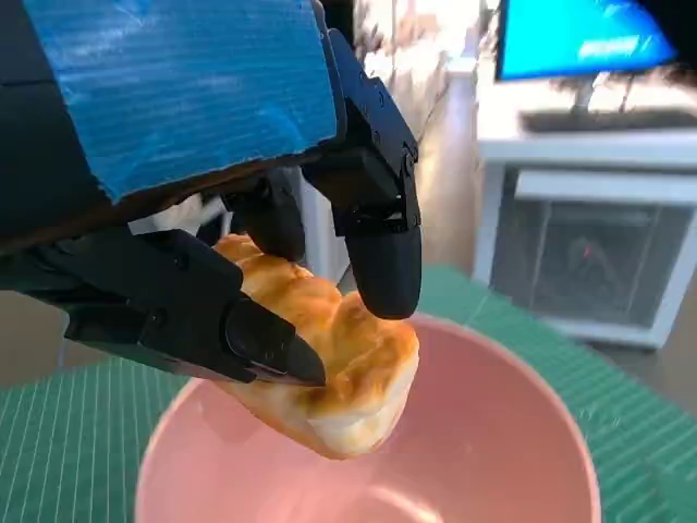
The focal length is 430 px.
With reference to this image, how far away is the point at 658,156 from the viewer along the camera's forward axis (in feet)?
2.82

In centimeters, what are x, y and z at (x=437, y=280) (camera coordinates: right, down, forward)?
(10.8, 1.9, 51.3)

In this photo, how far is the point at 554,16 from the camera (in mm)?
930

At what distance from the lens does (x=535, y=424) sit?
0.650 ft

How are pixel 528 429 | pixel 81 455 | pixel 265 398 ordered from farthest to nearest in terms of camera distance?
pixel 81 455 > pixel 528 429 > pixel 265 398

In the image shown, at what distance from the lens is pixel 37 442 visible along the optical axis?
0.32 metres

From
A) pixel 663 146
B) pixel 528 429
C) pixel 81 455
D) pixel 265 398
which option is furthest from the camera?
pixel 663 146

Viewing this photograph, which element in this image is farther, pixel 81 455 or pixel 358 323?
pixel 81 455

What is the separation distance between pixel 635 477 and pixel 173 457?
0.28 meters

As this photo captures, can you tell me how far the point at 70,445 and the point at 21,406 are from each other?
0.08 meters

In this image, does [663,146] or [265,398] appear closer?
[265,398]

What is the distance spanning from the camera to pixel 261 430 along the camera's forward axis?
0.24m

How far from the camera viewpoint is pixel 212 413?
0.21 metres

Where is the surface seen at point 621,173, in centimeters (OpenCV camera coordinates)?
(59.1, -19.5, 91.2)

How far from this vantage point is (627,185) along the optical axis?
90.7 cm

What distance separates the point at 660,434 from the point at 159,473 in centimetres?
33.0

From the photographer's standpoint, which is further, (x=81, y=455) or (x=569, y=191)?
(x=569, y=191)

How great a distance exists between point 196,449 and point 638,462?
0.28 metres

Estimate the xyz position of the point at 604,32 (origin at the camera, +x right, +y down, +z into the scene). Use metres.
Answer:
(0.566, -0.510, 0.928)

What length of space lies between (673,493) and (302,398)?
27.0 centimetres

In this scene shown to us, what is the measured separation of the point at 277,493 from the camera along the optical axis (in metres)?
0.24

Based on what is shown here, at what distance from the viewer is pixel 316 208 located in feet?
3.84
